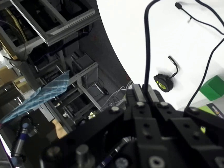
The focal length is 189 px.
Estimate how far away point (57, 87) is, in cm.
181.8
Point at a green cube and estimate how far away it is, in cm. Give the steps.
Location: (214, 88)
Edge pixels: (206, 97), (222, 80)
Size in pixels = √((222 − 206)² + (97 − 80)²) = 23 px
Real size ≈ 7.2 cm
Distance from the camera = focal length × real size ÷ size in pixels = 189 × 7.2 ÷ 23 = 59.2 cm
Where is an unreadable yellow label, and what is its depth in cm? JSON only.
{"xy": [162, 85], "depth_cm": 82.2}
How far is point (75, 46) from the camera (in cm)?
510.7
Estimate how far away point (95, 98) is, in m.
5.450
